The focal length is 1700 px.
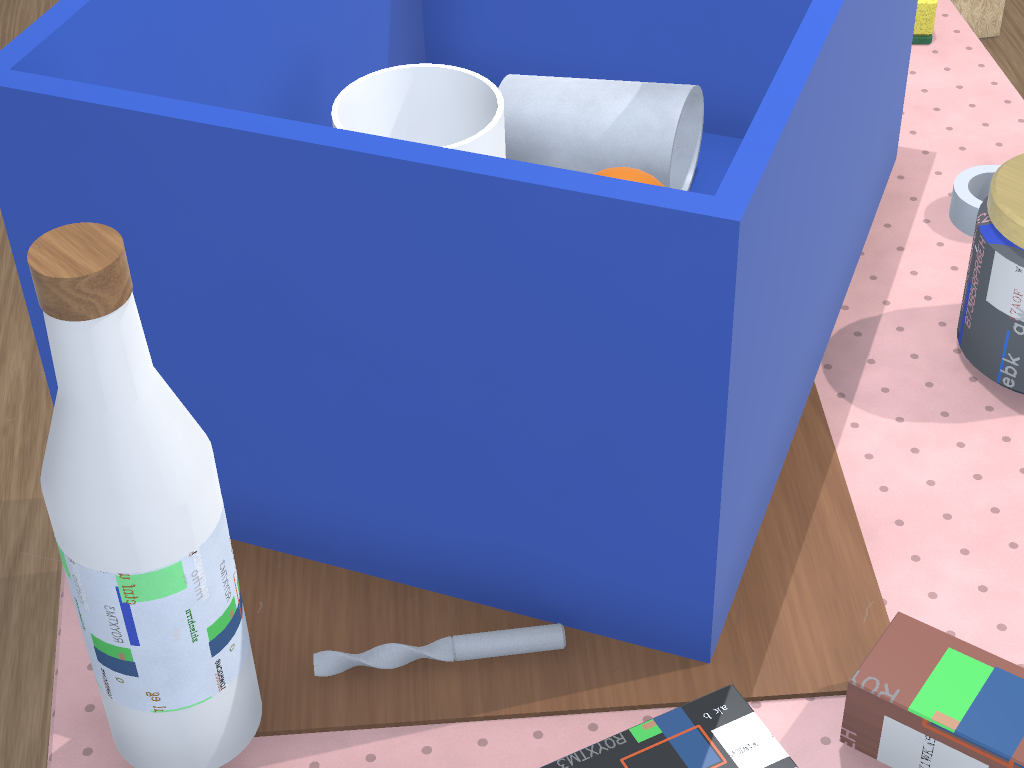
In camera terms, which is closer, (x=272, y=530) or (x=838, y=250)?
(x=272, y=530)

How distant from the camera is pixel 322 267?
2.090ft

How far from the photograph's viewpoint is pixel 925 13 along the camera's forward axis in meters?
1.07

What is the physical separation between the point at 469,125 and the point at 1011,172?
0.28 m

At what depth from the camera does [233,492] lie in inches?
29.15

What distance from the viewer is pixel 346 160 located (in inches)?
23.64

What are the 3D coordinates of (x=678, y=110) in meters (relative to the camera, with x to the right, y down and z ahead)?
(0.088, -0.144, 0.898)

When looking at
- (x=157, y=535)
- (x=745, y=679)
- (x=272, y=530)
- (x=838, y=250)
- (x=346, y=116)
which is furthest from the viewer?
(x=346, y=116)

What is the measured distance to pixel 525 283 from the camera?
23.87 inches

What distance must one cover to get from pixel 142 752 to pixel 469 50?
1.700 ft

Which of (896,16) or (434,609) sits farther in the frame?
(896,16)

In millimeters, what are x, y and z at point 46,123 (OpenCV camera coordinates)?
(-175, -98, 642)

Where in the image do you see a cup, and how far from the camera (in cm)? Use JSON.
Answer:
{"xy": [604, 125], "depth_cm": 91.0}

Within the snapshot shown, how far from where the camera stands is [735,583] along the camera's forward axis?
0.72 m

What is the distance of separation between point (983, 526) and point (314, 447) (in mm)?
299

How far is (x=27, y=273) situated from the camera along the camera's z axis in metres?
0.70

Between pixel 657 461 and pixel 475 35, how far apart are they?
45.5 centimetres

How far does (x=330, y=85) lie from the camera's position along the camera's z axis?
3.022 feet
